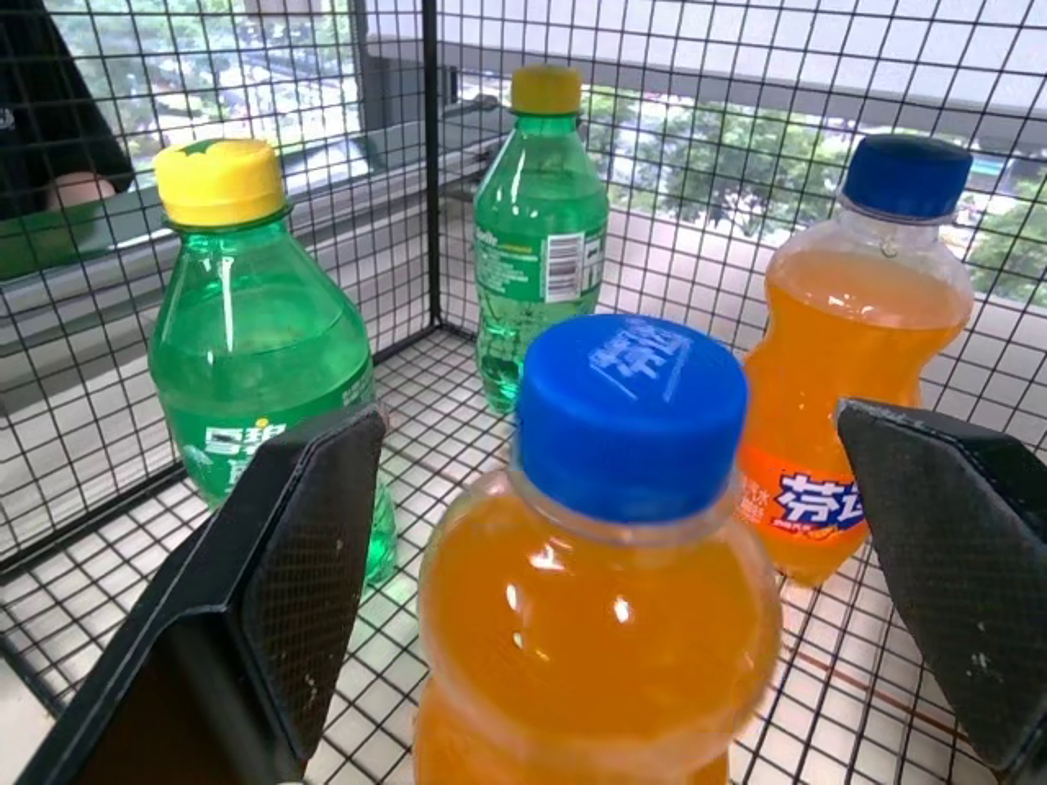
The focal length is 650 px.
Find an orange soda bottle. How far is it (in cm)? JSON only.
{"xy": [607, 573], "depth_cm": 8.6}
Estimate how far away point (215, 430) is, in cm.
16.8
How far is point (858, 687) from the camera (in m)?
0.22
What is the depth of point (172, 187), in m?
0.15
